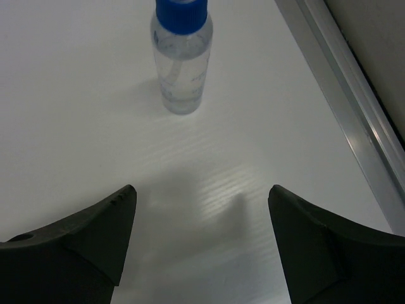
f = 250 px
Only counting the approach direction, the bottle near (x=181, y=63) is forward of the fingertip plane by 4.3 centimeters.
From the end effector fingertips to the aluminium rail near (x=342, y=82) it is 16.6 centimeters.
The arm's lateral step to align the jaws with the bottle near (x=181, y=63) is 1.0 centimeters left.
